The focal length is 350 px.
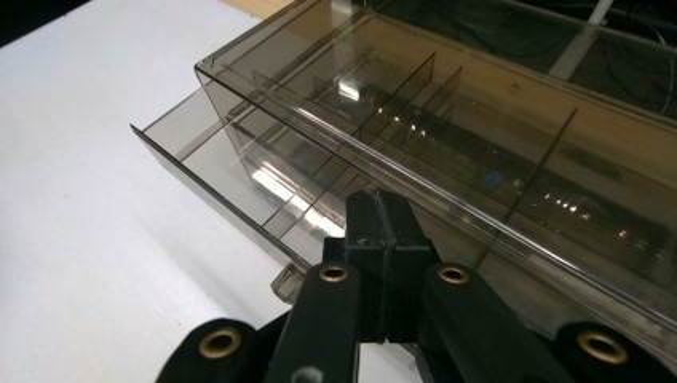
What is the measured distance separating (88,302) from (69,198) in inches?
3.70

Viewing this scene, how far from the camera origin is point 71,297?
0.733ft

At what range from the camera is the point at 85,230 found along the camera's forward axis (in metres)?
0.25

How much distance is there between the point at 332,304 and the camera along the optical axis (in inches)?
2.43

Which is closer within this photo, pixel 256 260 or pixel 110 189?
pixel 256 260

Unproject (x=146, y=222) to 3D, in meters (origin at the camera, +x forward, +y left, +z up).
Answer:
(0.249, 0.138, -0.023)

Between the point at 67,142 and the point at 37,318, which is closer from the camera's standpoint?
the point at 37,318

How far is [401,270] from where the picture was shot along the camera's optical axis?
0.08 meters

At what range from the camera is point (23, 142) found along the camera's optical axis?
12.08 inches

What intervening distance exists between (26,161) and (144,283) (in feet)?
0.58

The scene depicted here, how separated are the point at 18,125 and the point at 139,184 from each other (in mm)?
162

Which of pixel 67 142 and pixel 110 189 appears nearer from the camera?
pixel 110 189

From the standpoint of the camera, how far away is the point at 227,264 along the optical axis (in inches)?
8.85

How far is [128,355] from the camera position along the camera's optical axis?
20.1 cm

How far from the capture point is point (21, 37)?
1.328 feet

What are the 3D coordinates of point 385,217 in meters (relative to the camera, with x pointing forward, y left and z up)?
(0.091, -0.012, -0.007)

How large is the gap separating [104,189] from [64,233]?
0.135 feet

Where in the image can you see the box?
[479, 160]
